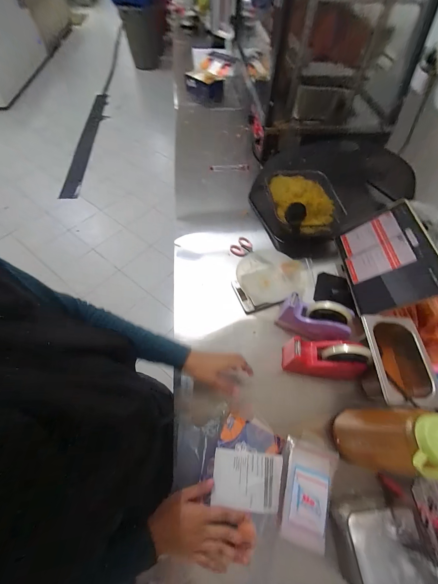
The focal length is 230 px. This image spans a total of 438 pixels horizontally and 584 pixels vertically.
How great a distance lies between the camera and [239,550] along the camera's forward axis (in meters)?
0.294

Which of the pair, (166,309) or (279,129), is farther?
(166,309)

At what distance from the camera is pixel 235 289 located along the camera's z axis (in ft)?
1.997

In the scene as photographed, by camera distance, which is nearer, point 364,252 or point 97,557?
point 97,557

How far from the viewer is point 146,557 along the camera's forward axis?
27.4 centimetres

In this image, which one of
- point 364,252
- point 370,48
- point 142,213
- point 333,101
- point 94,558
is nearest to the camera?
point 94,558

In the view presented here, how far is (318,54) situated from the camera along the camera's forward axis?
29.05 inches

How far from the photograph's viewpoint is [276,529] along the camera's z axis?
1.094 ft

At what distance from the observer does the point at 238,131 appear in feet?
3.586

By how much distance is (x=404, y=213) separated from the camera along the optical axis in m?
0.519

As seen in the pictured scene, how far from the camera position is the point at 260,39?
66.39 inches

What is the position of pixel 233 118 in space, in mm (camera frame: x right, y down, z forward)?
(72, -783, 1110)

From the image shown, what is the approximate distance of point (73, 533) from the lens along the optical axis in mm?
282

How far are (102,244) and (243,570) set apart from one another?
6.455 feet

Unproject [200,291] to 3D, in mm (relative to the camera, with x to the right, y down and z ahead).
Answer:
(-57, 7, 746)

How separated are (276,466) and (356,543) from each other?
0.142 m

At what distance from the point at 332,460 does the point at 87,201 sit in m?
2.465

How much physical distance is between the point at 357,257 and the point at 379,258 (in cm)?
5.2

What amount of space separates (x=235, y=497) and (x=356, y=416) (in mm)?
253

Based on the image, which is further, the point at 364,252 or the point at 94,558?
the point at 364,252

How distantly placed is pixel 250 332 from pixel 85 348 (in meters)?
0.396

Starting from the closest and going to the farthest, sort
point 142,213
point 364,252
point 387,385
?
point 387,385, point 364,252, point 142,213

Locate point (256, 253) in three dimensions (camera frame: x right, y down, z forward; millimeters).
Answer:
(109, -101, 641)
